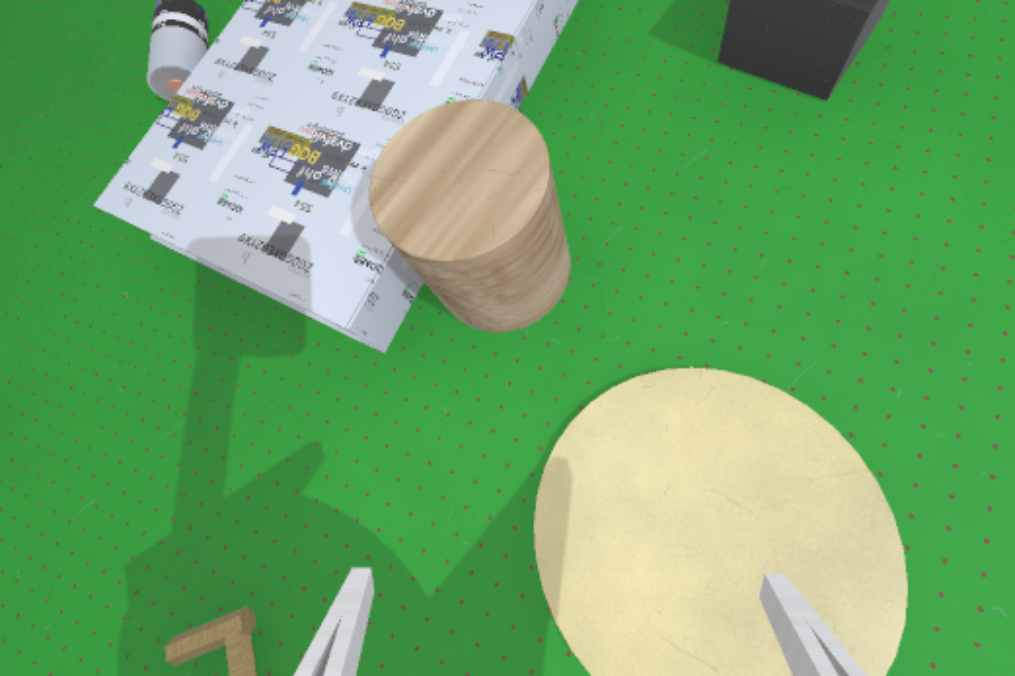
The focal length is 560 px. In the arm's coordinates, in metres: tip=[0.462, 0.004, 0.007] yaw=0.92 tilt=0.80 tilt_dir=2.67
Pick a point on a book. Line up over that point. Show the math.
Book: pixel (345, 80)
Where the gripper would land if it went straight down: (588, 554)
Gap right in the picture ~ -0.084 m
Gap up in the picture ~ 0.173 m
Picture right, in the arm's axes = (cos(yaw), sin(yaw)) = (cos(0.92), sin(0.92)) = (0.606, 0.796)
Picture up, in the arm's axes = (-sin(yaw), cos(yaw)) = (-0.796, 0.606)
Move = gap right * picture right + gap up * picture up = -0.084 * (0.606, 0.796) + 0.173 * (-0.796, 0.606) = (-0.189, 0.038) m
Goal = tip + move = (0.462, 0.004) + (-0.189, 0.038) = (0.273, 0.042) m
Distance to move = sqrt((-0.189)**2 + 0.038**2) = 0.193 m
Lined up to begin with (within 0.02 m)? 0.193 >= 0.02, so no
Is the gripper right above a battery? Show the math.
Battery: pixel (176, 43)
Where the gripper would land if it went straight down: (588, 554)
Gap right in the picture ~ -0.184 m
Gap up in the picture ~ 0.224 m
Picture right, in the arm's axes = (cos(yaw), sin(yaw)) = (cos(0.92), sin(0.92)) = (0.606, 0.796)
Picture up, in the arm's axes = (-sin(yaw), cos(yaw)) = (-0.796, 0.606)
Move = gap right * picture right + gap up * picture up = -0.184 * (0.606, 0.796) + 0.224 * (-0.796, 0.606) = (-0.290, -0.011) m
Goal = tip + move = (0.462, 0.004) + (-0.290, -0.011) = (0.172, -0.007) m
Distance to move = sqrt((-0.290)**2 + (-0.011)**2) = 0.290 m
Lined up (within 0.02 m)? 0.290 >= 0.02, so no
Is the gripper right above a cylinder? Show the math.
Cylinder: pixel (476, 213)
Where the gripper would land if it went straight down: (588, 554)
Gap right in the picture ~ -0.020 m
Gap up in the picture ~ 0.086 m
Picture right, in the arm's axes = (cos(yaw), sin(yaw)) = (cos(0.92), sin(0.92)) = (0.606, 0.796)
Picture up, in the arm's axes = (-sin(yaw), cos(yaw)) = (-0.796, 0.606)
Move = gap right * picture right + gap up * picture up = -0.020 * (0.606, 0.796) + 0.086 * (-0.796, 0.606) = (-0.081, 0.036) m
Goal = tip + move = (0.462, 0.004) + (-0.081, 0.036) = (0.381, 0.040) m
Distance to move = sqrt((-0.081)**2 + 0.036**2) = 0.089 m
Lined up (within 0.02 m)? 0.089 >= 0.02, so no
